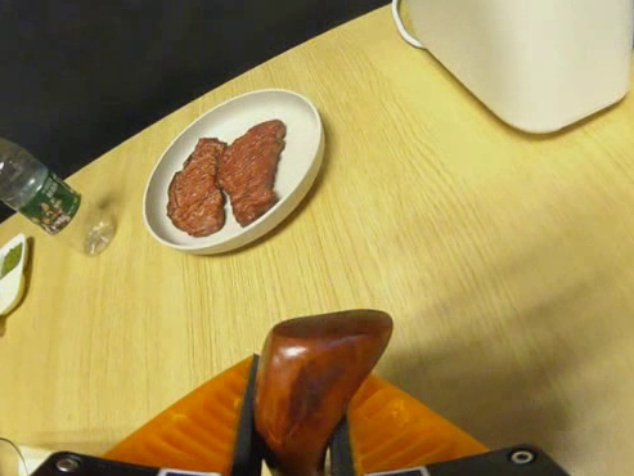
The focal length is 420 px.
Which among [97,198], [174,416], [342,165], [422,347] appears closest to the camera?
[174,416]

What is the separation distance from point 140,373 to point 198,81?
1.636 ft

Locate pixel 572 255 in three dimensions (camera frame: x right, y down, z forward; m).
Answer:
(0.166, 0.019, 0.233)

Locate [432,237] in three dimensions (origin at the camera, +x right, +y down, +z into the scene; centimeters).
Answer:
(8.3, 0.1, 28.8)

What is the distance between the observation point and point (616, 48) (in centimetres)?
20.5

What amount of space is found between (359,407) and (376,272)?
0.181 m

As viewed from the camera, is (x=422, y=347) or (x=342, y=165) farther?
(x=342, y=165)

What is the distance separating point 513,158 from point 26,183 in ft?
1.501

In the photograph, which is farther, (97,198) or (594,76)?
(97,198)

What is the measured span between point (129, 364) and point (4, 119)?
1.861 ft

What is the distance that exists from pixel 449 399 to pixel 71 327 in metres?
0.396

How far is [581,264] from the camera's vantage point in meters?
0.227

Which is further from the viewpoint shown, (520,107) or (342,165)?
(342,165)

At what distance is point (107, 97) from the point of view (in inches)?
22.68

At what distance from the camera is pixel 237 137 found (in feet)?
1.439

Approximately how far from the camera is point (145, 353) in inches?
13.34

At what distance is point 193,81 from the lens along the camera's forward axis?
59.3 cm

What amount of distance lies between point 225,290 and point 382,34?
0.390 meters

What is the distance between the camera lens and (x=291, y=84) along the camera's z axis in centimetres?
47.7

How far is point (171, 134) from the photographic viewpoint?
0.531 meters

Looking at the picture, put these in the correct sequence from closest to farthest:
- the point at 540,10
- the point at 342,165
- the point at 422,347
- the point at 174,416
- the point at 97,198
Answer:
the point at 174,416
the point at 540,10
the point at 422,347
the point at 342,165
the point at 97,198

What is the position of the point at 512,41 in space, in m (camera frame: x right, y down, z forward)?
(0.127, -0.134, 0.213)

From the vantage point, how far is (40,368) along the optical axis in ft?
1.277
